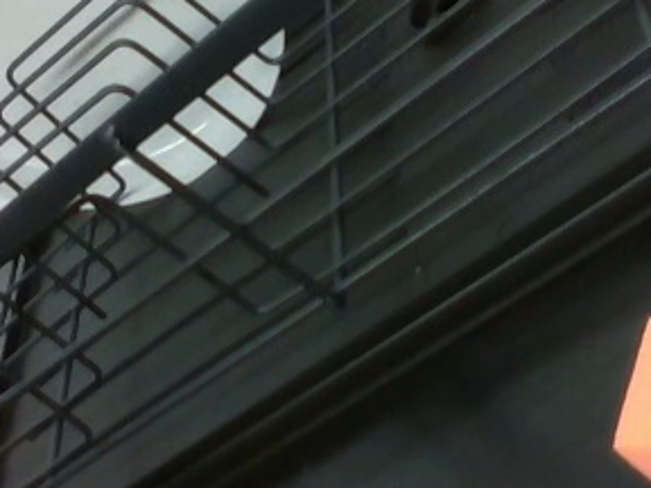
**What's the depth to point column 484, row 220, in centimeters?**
46.4 cm.

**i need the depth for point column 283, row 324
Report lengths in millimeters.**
Point column 283, row 324 sits about 497 mm away.

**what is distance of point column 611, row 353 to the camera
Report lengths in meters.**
0.400 m or so.

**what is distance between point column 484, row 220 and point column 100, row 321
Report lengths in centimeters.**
Roughly 21.3 cm.

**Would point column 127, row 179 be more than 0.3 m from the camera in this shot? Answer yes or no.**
yes

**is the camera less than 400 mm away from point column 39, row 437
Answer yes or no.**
no

